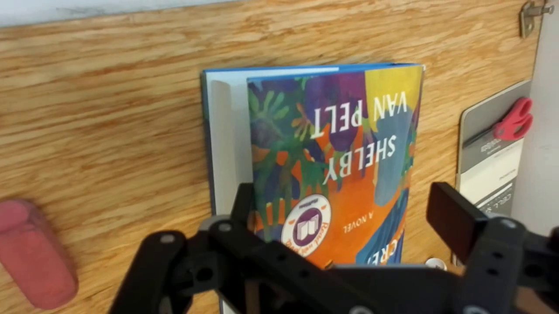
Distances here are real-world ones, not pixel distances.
### Straight-line distance, the spot at column 386, row 40 to the spot at column 345, row 13?
0.05 metres

### Distance of the spot at column 156, row 267 from the lens?
1. 0.09 metres
2. 0.05 metres
3. 0.18 metres
4. 0.02 metres
1. 0.09 metres

### Tell me the distance from the camera to the spot at column 210, row 255.
1. 0.06 metres
2. 0.11 metres
2. 0.11 metres

### Along the viewing direction, how far away is the spot at column 536, row 100?
1. 0.40 metres
2. 0.14 metres
3. 0.08 metres
4. 0.23 metres
1. 0.40 metres

### How far is the spot at column 345, row 13 from me, looking through this camera?
1. 0.22 metres
2. 0.11 metres
1. 0.22 metres

### Check the photo: how much farther is the spot at column 386, row 40 than the spot at column 54, row 110?
1. 0.44 metres
2. 0.05 metres
3. 0.21 metres
4. 0.10 metres
4. 0.10 metres

### depth of the spot at column 367, row 291
1. 0.17 metres
2. 0.09 metres
2. 0.09 metres

